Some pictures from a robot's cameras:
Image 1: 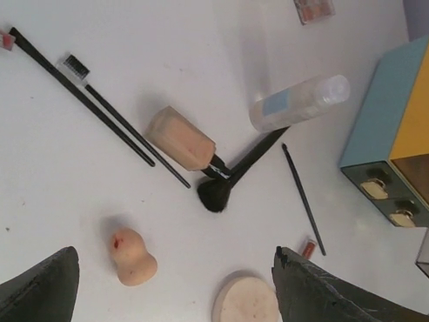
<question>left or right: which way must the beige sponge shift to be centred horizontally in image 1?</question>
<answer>right</answer>
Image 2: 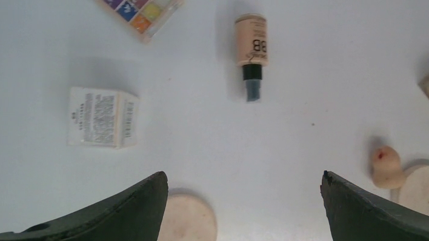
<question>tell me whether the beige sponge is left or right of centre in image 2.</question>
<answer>right</answer>
